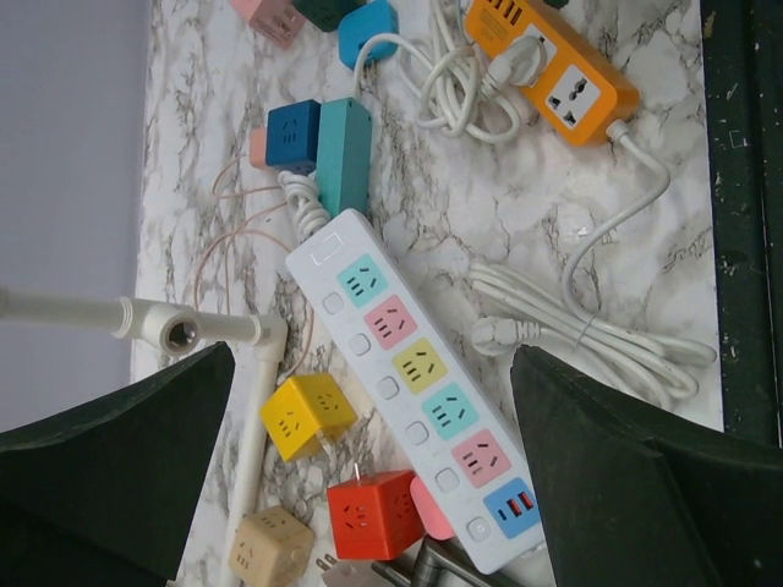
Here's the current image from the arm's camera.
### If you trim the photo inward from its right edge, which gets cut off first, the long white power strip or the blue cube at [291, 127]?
The long white power strip.

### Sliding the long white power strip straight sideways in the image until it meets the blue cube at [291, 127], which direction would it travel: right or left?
Left.

